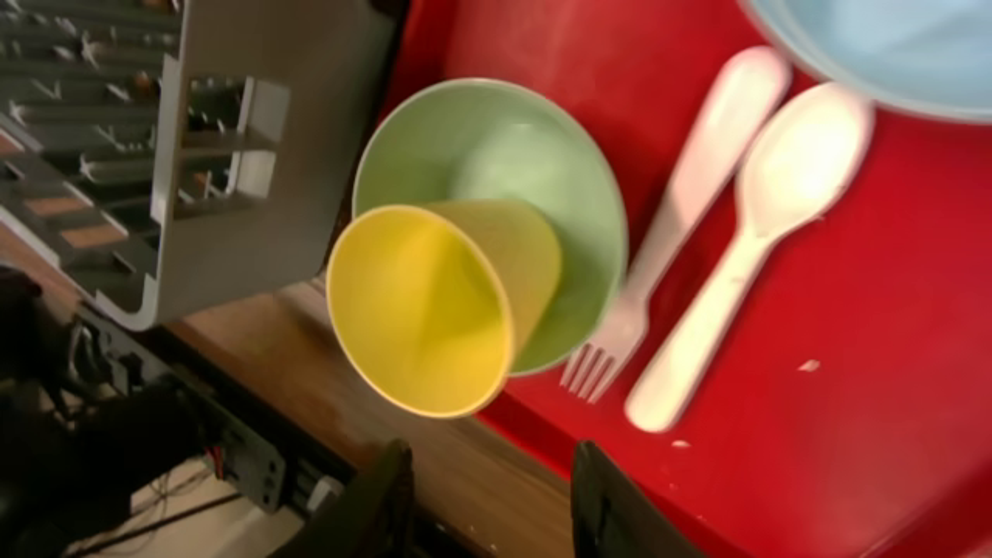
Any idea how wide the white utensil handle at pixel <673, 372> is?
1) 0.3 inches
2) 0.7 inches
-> 2)
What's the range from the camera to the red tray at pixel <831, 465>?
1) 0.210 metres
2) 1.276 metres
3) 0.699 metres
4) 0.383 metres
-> 1)
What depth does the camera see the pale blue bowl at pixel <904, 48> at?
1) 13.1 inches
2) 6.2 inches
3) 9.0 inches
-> 2)
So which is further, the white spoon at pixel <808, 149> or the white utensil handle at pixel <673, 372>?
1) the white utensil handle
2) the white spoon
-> 1)
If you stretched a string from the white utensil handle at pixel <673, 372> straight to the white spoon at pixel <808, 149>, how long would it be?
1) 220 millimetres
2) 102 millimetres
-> 2)
